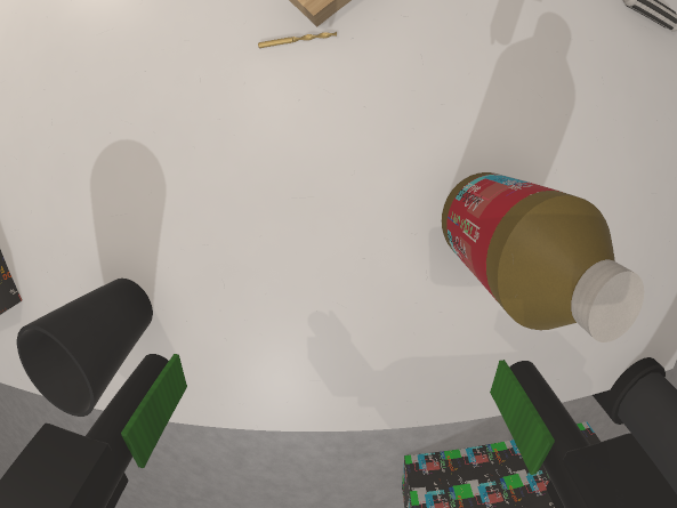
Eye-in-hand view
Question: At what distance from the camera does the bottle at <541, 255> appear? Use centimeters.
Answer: That's 13 cm.

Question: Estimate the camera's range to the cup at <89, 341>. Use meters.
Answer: Looks like 0.19 m.

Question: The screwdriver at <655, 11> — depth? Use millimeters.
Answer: Approximately 162 mm.

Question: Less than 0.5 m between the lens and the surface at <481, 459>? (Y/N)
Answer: N

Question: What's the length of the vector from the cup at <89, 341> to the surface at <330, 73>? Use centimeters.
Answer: It comes to 24 cm.

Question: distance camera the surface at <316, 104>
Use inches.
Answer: It's 9 in away.

